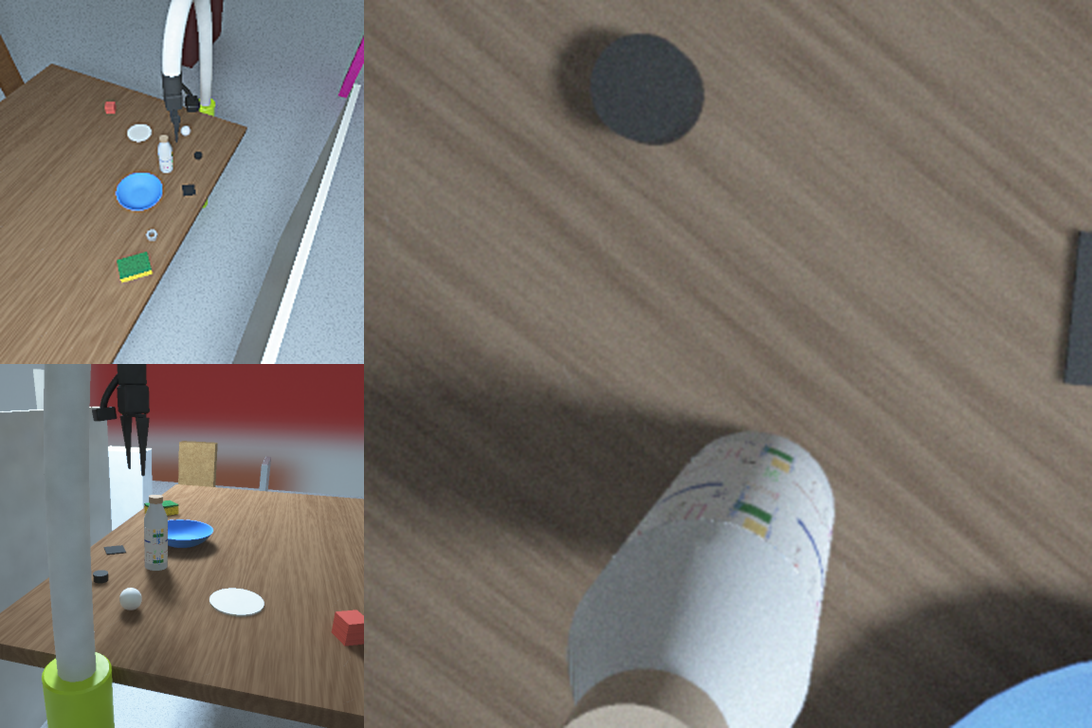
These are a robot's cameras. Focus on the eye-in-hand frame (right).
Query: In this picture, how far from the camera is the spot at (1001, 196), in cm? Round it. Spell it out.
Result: Thirty centimetres
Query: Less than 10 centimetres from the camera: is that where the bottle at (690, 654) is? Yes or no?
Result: No
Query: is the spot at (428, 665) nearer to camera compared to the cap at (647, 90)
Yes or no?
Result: No
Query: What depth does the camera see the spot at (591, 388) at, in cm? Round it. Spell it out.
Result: Thirty-two centimetres
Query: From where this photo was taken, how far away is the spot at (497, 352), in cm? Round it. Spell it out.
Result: Thirty-three centimetres
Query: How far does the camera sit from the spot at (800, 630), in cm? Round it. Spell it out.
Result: Twenty-one centimetres
